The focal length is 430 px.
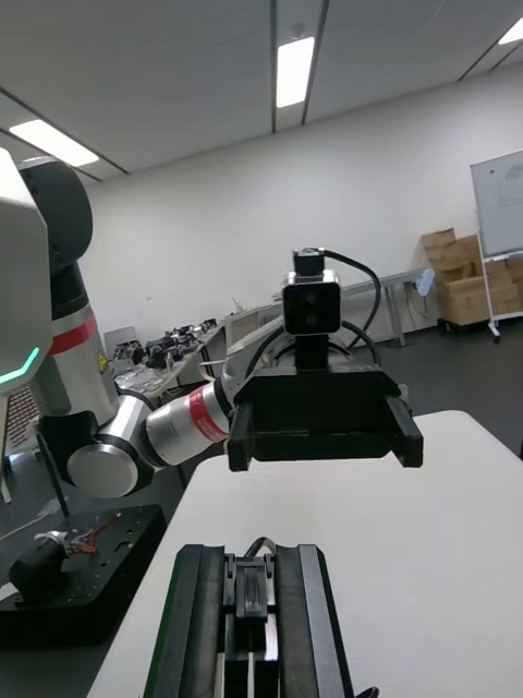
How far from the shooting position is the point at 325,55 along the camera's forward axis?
3.723 m

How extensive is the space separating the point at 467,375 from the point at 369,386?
3883mm

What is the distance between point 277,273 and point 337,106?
2.054 metres

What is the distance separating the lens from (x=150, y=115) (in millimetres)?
4023

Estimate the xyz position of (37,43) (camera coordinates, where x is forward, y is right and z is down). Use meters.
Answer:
(2.599, -1.336, -1.885)

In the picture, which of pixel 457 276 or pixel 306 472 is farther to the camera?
pixel 457 276

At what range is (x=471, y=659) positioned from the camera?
473mm

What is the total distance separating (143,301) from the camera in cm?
574.3

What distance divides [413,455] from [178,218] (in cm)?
570.6

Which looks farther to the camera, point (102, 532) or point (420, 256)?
point (420, 256)

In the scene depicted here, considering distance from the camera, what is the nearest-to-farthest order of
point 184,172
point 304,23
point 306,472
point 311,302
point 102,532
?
point 311,302
point 306,472
point 102,532
point 304,23
point 184,172

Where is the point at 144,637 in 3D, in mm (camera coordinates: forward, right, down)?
(624, -163, 423)

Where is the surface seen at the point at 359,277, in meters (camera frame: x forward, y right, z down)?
(5.364, 1.296, -0.909)

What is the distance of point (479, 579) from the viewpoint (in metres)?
0.579

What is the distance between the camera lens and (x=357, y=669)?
19.43 inches

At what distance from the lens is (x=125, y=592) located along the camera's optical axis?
1822mm

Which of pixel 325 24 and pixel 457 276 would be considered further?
pixel 457 276

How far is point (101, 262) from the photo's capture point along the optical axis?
226.32 inches

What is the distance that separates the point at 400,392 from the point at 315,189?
5.436m

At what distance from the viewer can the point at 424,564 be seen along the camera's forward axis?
63.3 centimetres

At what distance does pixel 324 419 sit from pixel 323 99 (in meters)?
5.261

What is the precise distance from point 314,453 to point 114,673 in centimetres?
50.9

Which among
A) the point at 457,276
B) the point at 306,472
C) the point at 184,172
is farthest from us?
the point at 184,172
